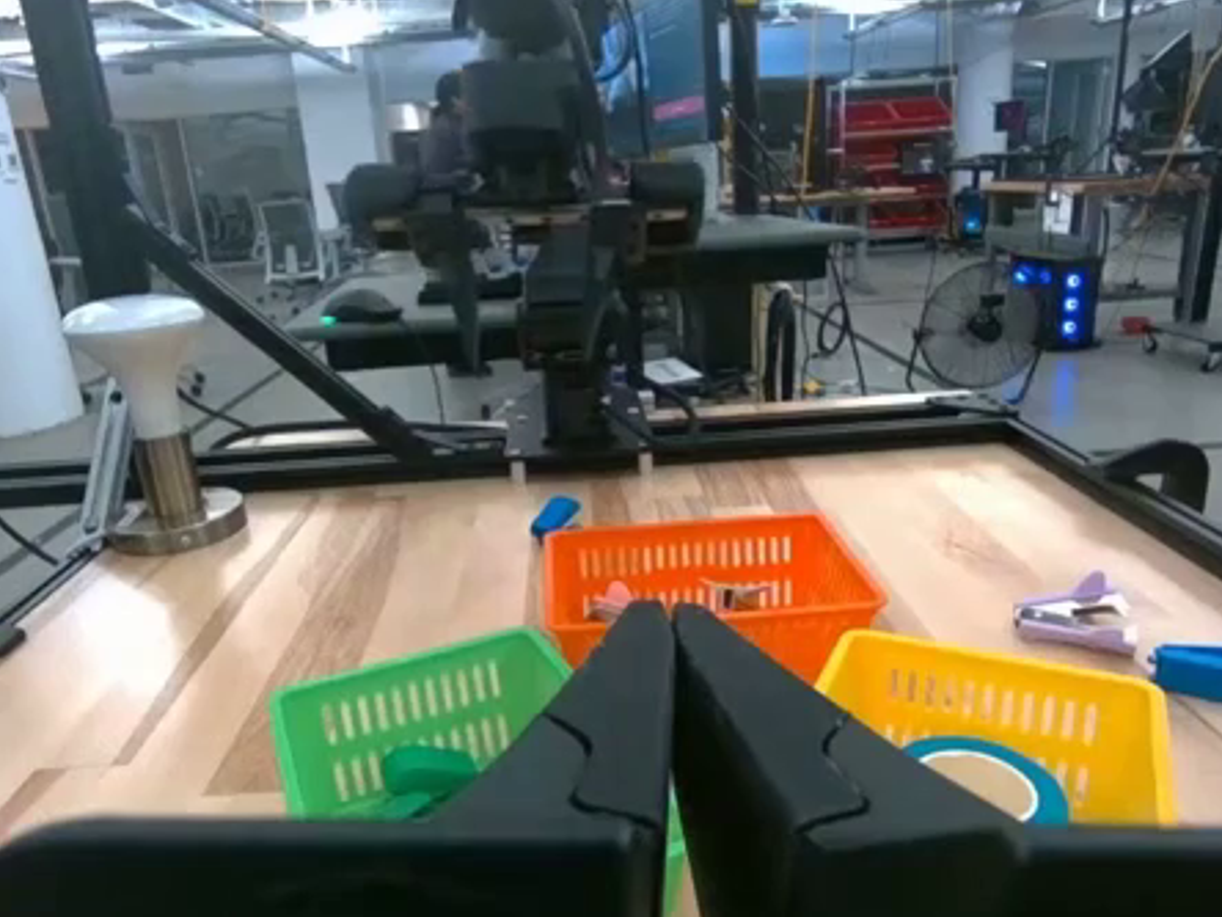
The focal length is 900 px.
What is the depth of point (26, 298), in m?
3.285
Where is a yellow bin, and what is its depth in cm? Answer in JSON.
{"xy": [1083, 717], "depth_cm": 32.8}
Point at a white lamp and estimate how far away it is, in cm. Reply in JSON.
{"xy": [133, 331], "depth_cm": 59.7}
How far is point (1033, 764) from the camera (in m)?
0.323
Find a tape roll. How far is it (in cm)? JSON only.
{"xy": [983, 766], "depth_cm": 33.0}
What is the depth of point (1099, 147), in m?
3.693
